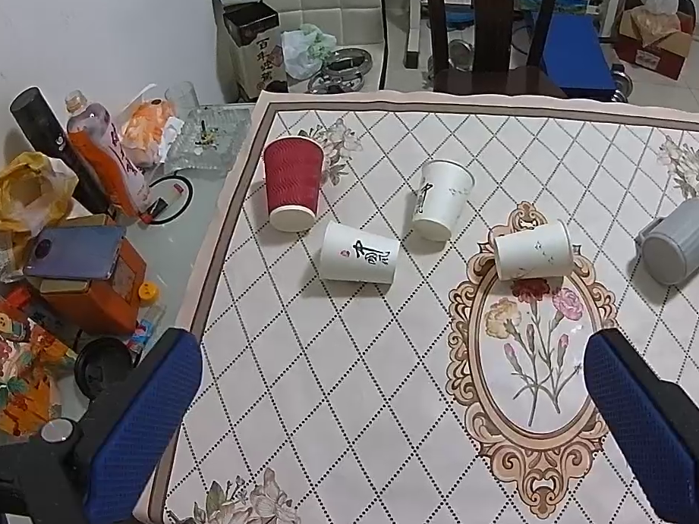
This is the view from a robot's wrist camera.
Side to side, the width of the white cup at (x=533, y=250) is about 5.9 cm.
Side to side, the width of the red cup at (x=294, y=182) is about 7.7 cm.
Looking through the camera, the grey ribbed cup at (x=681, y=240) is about 48.9 cm away.
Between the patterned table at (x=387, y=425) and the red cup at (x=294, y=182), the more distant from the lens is the red cup.
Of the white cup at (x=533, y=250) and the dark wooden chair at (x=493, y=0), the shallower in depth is the white cup.
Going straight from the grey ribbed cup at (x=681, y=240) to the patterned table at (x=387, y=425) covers 40.6 cm.
